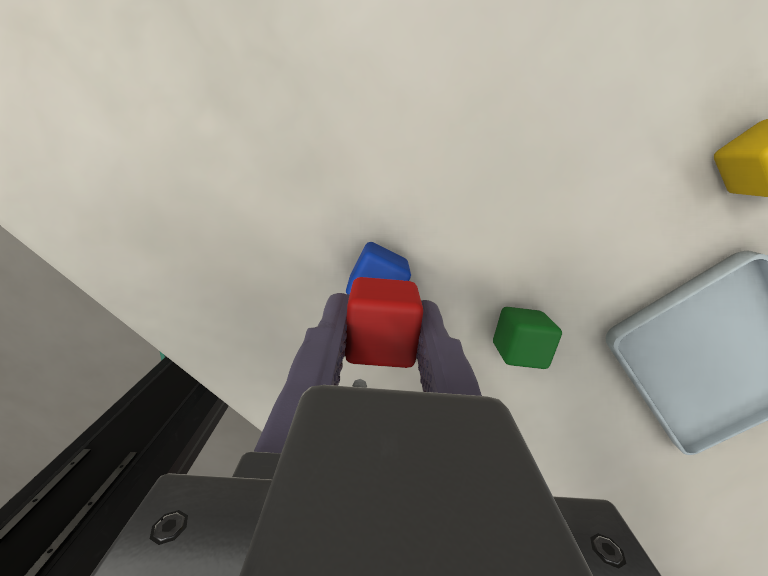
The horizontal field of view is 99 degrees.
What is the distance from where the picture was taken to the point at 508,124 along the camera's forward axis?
19.4cm

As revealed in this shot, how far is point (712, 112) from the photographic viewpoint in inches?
7.56

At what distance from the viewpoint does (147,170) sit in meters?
0.204

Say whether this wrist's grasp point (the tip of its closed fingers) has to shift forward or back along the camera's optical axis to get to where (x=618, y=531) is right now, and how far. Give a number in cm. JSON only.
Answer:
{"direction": "back", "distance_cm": 11.4}

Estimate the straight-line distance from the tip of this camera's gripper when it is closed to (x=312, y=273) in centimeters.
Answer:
8.1

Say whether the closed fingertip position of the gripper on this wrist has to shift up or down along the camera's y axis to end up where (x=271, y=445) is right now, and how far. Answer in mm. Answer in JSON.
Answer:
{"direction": "down", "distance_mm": 24}

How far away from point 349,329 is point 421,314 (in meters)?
0.031

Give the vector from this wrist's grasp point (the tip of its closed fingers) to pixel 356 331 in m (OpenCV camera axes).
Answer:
(-0.011, 0.006, -0.031)

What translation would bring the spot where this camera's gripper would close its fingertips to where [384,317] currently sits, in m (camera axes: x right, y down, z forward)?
(0.001, 0.000, -0.034)

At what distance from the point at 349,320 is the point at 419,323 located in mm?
29

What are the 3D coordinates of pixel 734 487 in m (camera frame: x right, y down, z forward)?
(0.330, 0.188, 0.309)

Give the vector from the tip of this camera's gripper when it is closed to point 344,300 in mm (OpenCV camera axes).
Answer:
(-18, -6, -12)

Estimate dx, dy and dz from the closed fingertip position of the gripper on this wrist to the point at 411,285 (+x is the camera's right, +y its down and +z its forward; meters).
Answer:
(0.014, -0.013, -0.014)

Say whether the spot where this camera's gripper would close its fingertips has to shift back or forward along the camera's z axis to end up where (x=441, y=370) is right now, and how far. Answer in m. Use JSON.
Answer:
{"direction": "back", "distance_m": 0.058}

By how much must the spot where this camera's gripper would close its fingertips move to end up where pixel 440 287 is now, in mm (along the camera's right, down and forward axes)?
(41, -12, 65)

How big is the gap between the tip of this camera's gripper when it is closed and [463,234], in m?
0.088

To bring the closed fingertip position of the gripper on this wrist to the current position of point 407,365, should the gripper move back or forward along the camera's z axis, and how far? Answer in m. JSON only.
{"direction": "back", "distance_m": 0.025}

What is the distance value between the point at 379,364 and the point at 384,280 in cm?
3.9

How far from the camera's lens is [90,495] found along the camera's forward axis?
47.8 centimetres

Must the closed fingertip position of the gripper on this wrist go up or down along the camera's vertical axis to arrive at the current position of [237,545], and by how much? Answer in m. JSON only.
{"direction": "down", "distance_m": 0.025}
